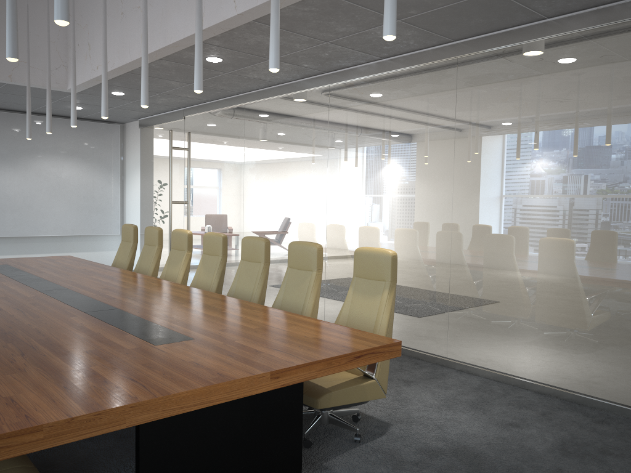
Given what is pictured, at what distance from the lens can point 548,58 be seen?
16.6 ft

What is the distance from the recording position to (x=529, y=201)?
5.25m

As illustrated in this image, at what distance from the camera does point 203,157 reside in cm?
982

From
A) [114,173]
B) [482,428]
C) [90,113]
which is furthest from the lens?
[114,173]

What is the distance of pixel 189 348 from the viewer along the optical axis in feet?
10.5

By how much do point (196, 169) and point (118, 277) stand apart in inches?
168

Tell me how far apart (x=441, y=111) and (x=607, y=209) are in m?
2.04

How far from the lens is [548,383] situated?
5144 millimetres

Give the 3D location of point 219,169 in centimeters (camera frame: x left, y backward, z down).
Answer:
(166, -943, -115)

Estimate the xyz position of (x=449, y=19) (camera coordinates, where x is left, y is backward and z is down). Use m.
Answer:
(-1.25, -5.10, -2.03)

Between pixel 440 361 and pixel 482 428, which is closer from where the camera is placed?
pixel 482 428

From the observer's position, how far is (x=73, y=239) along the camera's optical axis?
11961mm

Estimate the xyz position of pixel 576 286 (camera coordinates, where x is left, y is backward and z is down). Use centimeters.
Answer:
(-236, -493, 45)

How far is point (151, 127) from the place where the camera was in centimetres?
1137

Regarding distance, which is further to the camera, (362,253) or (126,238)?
(126,238)

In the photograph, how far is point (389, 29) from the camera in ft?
9.30

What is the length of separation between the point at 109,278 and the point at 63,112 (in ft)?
21.4

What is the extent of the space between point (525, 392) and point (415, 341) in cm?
141

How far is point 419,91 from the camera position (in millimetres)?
6194

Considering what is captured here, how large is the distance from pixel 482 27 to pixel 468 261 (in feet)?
7.68

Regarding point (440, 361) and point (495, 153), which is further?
point (440, 361)

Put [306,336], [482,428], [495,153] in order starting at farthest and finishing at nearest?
1. [495,153]
2. [482,428]
3. [306,336]

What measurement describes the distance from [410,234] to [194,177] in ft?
16.8
